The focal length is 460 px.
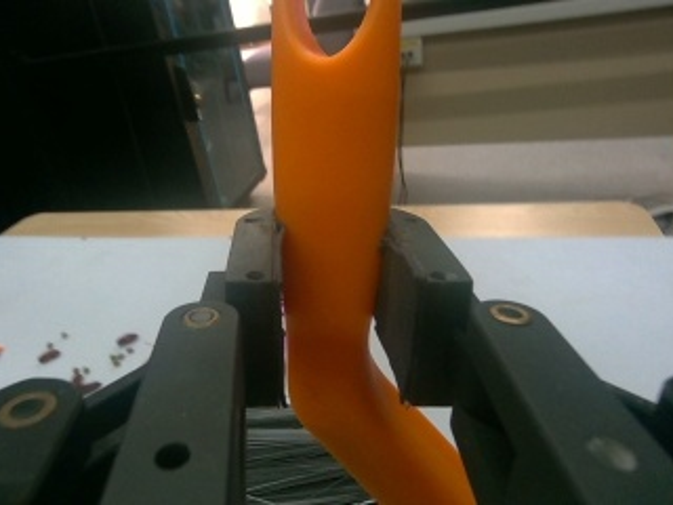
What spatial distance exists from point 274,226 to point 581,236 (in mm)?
410

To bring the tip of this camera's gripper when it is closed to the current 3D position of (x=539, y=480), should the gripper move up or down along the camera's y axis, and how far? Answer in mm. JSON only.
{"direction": "down", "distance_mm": 19}

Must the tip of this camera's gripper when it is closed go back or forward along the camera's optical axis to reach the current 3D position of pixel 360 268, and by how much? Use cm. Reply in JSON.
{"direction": "back", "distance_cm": 2.1}

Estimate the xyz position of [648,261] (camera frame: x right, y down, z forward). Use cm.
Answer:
(23.7, 0.7, 37.0)

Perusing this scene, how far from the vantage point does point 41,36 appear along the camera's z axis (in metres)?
1.160

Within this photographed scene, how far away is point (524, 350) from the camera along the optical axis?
67 mm

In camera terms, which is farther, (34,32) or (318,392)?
(34,32)

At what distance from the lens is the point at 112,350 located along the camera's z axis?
13.75 inches

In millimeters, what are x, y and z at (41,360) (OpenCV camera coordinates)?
(-237, 87, 345)

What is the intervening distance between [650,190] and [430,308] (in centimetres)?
202.9

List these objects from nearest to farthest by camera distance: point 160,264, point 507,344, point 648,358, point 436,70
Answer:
point 507,344, point 648,358, point 160,264, point 436,70

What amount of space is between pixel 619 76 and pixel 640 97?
0.275 feet

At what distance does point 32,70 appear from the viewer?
115.6 centimetres

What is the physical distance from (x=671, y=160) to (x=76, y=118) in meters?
2.000

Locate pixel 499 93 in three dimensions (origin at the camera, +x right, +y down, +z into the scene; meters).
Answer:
(0.482, -0.473, 1.409)

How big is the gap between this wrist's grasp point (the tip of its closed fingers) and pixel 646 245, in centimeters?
37.2

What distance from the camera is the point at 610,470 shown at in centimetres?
4.8

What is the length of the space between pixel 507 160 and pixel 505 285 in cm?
138.5

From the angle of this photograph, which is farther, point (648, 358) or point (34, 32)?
point (34, 32)

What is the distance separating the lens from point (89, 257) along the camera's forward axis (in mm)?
485

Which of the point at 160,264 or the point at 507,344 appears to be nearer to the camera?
the point at 507,344

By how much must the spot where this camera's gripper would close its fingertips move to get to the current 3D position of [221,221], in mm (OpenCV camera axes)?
(-137, -43, 430)

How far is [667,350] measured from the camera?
0.296 meters

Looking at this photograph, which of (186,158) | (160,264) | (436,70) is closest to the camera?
(160,264)

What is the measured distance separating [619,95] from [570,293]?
4.091 feet

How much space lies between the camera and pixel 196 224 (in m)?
0.546

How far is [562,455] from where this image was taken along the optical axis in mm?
49
